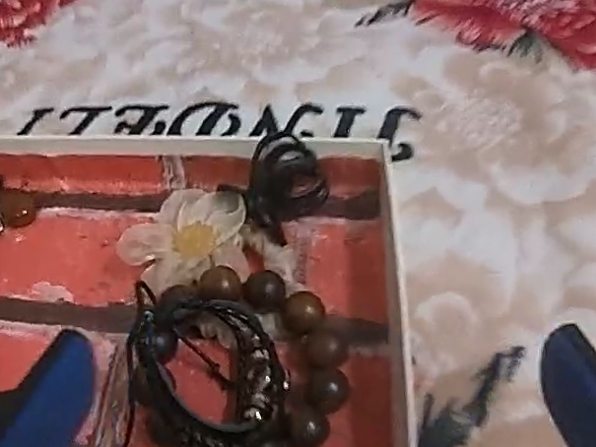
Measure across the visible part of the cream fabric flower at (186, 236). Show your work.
True size ≈ 6.4 cm
Opposite edges: (118, 253), (243, 223)
Size in the image = √((243 - 118)² + (253 - 223)²) = 129 px
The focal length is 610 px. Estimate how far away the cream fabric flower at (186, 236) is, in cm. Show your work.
Distance = focal length · true size / size in the image = 610 · 6.4 / 129 = 30.3 cm
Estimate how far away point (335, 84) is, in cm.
43.1
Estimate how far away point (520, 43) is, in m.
0.472
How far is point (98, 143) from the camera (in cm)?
33.9
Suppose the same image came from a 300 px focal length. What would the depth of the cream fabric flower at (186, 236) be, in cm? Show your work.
Distance = focal length · true size / size in the image = 300 · 6.4 / 129 = 14.9 cm
